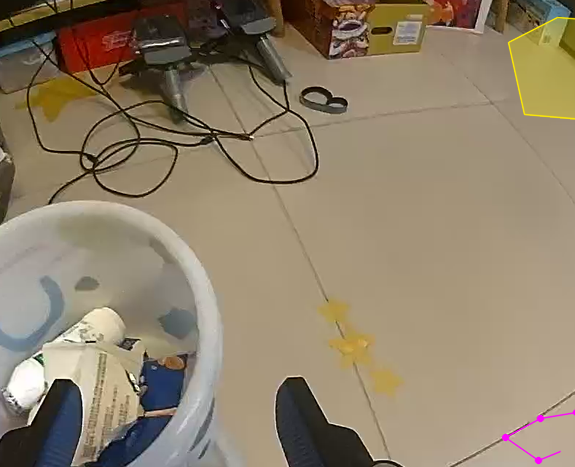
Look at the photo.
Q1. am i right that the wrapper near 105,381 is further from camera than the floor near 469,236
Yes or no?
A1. No.

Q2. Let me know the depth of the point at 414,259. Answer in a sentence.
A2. It's about 0.635 metres away.

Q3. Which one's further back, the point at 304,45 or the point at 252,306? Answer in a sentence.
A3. That's the point at 304,45.

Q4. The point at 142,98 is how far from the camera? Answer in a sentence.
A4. The depth is 0.802 metres.

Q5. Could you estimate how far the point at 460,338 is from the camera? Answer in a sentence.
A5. It's 0.566 metres away.

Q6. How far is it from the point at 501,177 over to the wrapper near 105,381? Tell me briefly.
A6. Around 0.753 metres, point to point.

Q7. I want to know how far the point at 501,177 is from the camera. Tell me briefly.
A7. Depth: 0.769 metres.

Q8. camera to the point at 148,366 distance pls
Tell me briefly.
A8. Maybe 0.297 metres.

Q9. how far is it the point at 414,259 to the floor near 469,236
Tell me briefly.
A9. Best guess: 0.116 metres.

